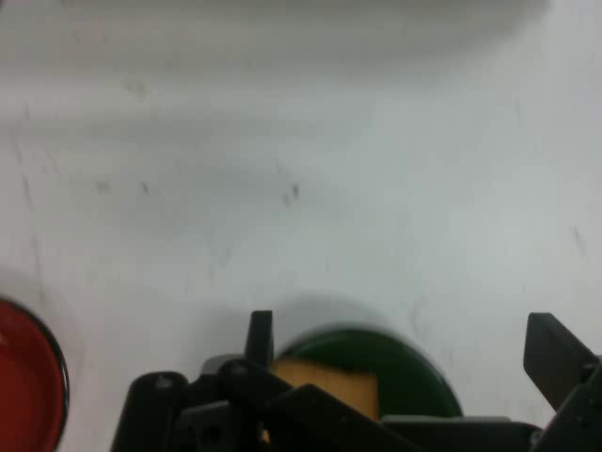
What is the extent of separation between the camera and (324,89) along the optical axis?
50.9 cm

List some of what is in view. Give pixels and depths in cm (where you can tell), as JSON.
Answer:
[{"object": "toast", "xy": [324, 379]}, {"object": "green plate", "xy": [419, 370]}, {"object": "red bowl", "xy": [23, 378], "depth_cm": 43.1}]

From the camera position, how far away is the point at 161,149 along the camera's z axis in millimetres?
492

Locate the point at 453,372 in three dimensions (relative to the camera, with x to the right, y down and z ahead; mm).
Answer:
(117, 113, 438)

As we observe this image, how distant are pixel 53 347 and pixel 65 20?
0.981ft

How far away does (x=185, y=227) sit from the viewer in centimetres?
47.1

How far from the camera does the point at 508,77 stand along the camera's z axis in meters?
0.51

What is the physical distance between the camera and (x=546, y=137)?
0.50 meters

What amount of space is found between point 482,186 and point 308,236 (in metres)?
0.15

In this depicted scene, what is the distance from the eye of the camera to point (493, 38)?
524mm

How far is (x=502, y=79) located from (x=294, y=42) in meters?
0.19

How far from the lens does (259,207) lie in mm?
476

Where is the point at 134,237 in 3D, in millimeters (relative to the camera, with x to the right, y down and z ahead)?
(-137, 10, 468)

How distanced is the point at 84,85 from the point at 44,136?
57mm

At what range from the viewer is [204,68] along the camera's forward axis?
51.4 cm
